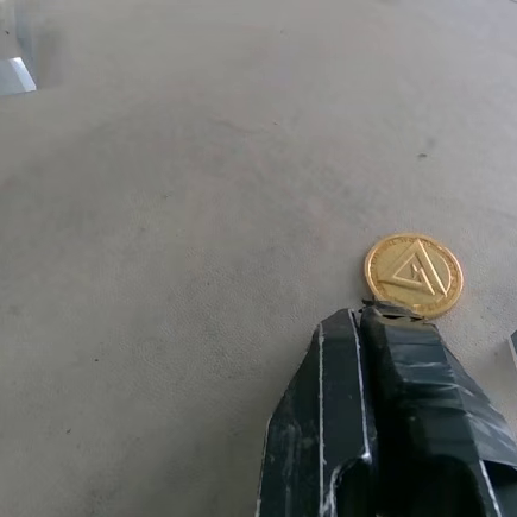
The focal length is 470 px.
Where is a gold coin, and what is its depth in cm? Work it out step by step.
Position in the image: (411, 270)
Endpoints: (369, 254), (460, 290)
Size in the image = sqrt((460 - 369)**2 + (290 - 254)**2) = 98 px
Real size ~ 2.3 cm
Distance from the camera = focal length * real size / size in the image = 470 * 2.3 / 98 = 11.0 cm
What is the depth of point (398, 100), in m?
0.152
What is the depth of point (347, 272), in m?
0.115
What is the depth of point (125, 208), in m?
0.122
